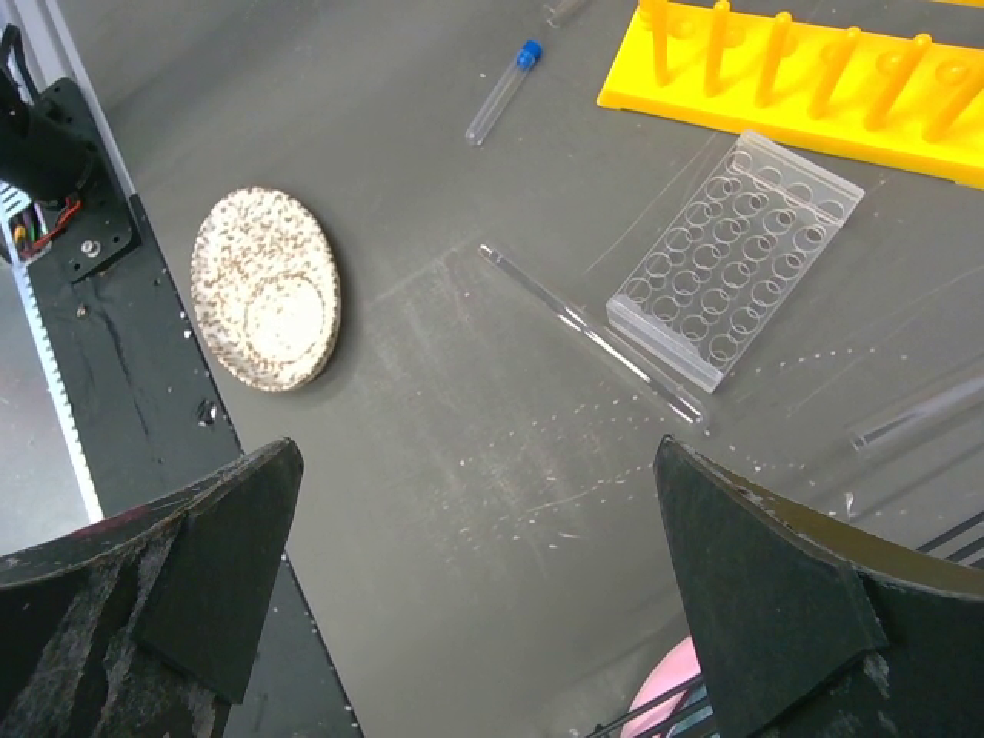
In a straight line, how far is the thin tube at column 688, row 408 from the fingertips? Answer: ~0.239m
